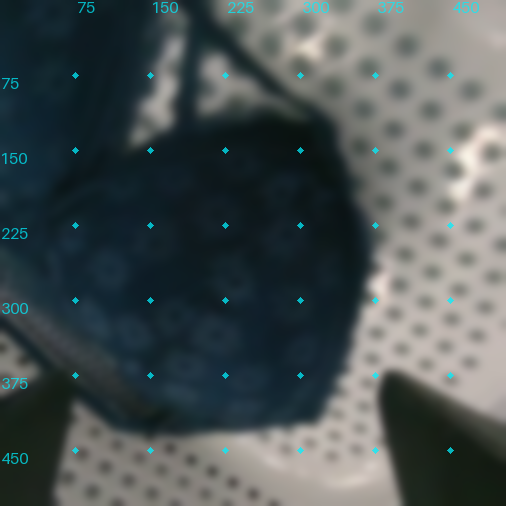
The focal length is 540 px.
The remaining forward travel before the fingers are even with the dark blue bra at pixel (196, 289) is 5 centimeters.
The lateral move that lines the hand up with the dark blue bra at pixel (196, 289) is 1 centimeter to the left.
